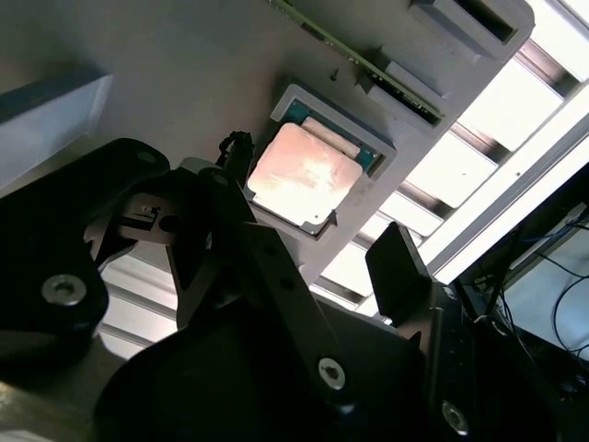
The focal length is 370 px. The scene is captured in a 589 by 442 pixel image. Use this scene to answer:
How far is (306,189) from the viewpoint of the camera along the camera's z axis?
0.171 metres

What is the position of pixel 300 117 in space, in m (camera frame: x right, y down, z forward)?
(0.003, -0.043, 0.156)

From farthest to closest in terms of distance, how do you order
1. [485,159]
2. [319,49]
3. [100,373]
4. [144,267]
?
[144,267] → [485,159] → [319,49] → [100,373]

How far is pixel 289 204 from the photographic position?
177 mm

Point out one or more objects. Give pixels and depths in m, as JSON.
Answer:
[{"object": "cpu", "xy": [304, 175], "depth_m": 0.167}]

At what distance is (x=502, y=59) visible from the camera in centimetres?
13.1

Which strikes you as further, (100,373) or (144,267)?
(144,267)

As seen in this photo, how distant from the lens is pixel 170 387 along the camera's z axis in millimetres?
59

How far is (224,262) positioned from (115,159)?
1.58 inches

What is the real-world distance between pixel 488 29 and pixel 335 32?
56mm

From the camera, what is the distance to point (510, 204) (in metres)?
0.199

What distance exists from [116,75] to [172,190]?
0.089 m

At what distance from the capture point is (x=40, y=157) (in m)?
0.138

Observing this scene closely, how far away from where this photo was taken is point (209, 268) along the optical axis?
100 millimetres

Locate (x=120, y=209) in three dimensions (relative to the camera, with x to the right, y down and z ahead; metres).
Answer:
(-0.046, -0.002, 0.096)

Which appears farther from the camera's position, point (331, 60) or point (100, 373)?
point (331, 60)

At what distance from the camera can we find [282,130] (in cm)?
15.6

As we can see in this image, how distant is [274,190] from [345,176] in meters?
0.034
